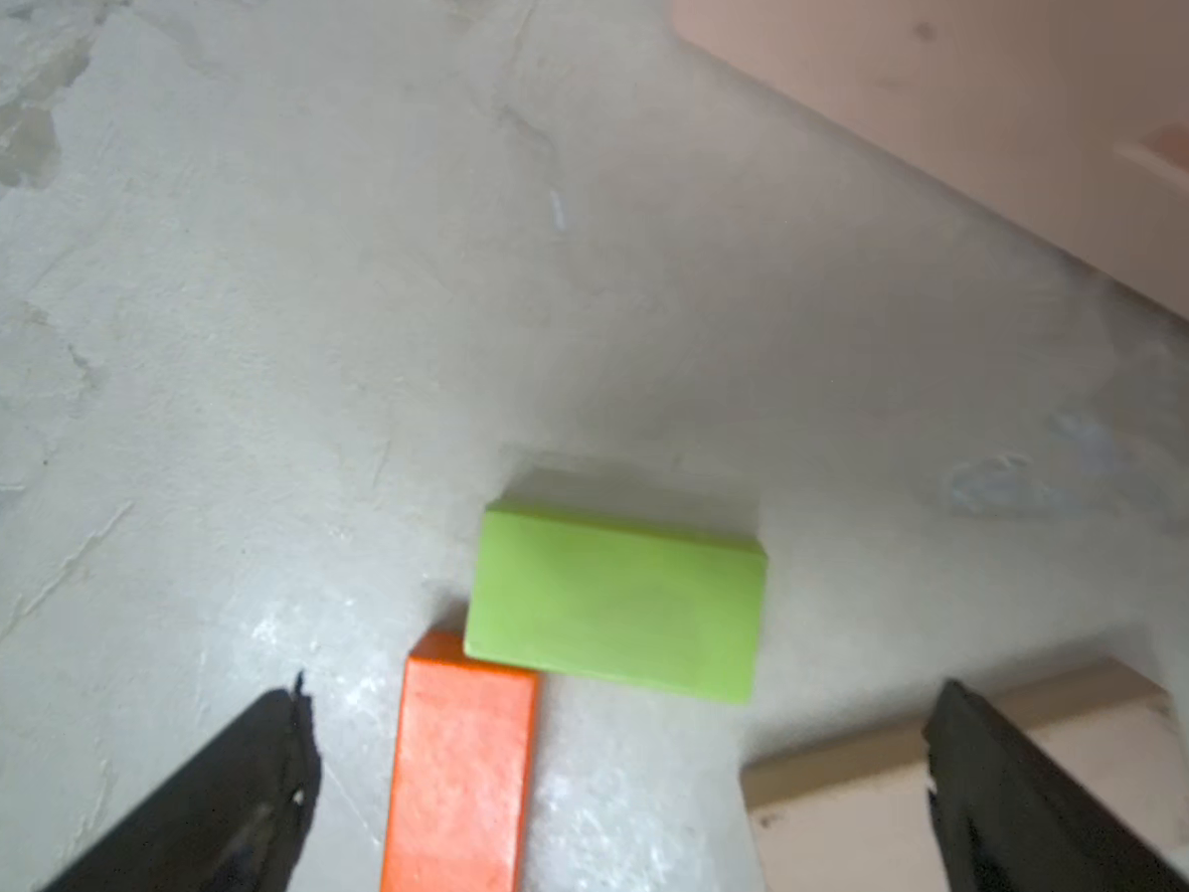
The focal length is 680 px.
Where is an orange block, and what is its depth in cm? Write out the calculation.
Position in the image: (453, 848)
Endpoints: (391, 799), (524, 813)
Span in pixels = √((524 - 391)² + (813 - 799)²) = 134 px
True span ≈ 2.9 cm
Depth = focal length · true span / span in pixels = 680 · 2.9 / 134 = 14.7 cm
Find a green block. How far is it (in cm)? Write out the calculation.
Position in the image: (614, 600)
Endpoints: (475, 579), (759, 624)
Span in pixels = √((759 - 475)² + (624 - 579)²) = 288 px
True span ≈ 6.1 cm
Depth = focal length · true span / span in pixels = 680 · 6.1 / 288 = 14.4 cm
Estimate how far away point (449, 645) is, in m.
0.155
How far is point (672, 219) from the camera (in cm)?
15.8
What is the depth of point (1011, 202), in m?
0.140
